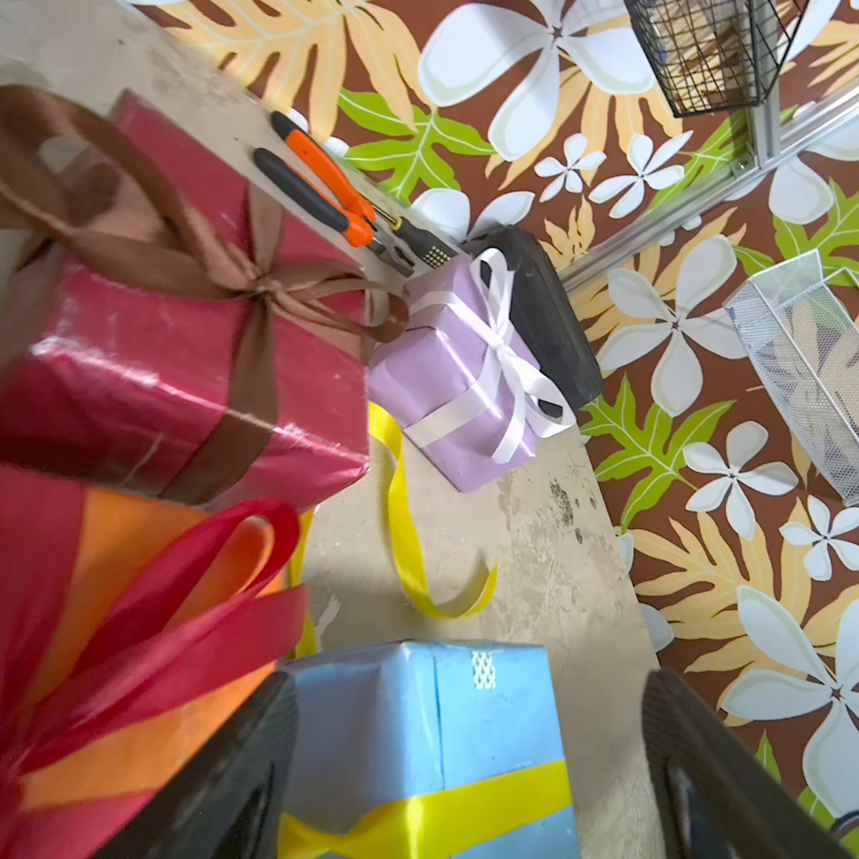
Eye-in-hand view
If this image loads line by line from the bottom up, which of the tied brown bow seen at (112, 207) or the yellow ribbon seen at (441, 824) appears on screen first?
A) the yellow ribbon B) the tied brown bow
A)
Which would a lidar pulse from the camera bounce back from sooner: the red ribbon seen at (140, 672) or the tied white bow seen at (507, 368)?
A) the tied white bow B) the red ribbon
B)
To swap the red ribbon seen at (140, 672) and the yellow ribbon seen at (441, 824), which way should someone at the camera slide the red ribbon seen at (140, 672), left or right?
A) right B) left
A)
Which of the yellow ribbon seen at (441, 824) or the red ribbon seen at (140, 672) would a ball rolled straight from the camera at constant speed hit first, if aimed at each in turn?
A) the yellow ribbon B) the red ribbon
B)
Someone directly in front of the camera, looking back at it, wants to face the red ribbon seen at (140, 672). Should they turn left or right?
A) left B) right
B)
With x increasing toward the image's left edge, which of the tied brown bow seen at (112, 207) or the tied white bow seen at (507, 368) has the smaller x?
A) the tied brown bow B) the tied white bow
B)
